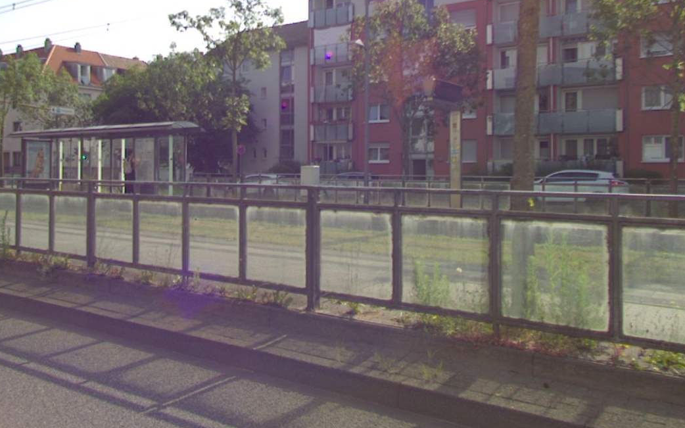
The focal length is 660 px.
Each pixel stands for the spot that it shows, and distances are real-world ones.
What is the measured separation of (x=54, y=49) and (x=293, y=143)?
1224 inches

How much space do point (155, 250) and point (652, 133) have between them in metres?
33.9

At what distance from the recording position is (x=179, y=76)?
118 ft

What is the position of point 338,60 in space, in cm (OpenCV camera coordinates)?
(-32, -1032, 4532)

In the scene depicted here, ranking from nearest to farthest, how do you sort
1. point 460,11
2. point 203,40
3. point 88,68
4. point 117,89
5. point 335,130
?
point 203,40 < point 460,11 < point 335,130 < point 117,89 < point 88,68

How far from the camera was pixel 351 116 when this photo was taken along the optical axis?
45.1 metres

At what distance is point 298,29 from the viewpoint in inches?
2268

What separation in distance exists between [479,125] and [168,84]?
1874 cm

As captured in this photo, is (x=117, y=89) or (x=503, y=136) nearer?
(x=503, y=136)

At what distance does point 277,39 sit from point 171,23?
135 inches

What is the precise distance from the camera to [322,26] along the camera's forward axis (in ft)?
150

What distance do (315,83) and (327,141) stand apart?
423cm

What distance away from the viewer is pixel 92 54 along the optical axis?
69946 mm

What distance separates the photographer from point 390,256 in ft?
35.1

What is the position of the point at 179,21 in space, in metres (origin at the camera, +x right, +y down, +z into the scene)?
(-5.13, -5.93, 19.90)

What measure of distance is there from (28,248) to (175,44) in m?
31.9

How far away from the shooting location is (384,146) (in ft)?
145

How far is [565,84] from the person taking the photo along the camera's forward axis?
127 feet

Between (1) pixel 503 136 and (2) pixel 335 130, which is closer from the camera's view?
(1) pixel 503 136

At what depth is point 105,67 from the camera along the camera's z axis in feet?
229

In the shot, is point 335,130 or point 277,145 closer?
point 335,130

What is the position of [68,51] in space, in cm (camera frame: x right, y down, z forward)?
(-2976, -1708, 6672)

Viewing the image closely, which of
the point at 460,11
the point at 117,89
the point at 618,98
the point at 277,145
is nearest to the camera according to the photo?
the point at 618,98
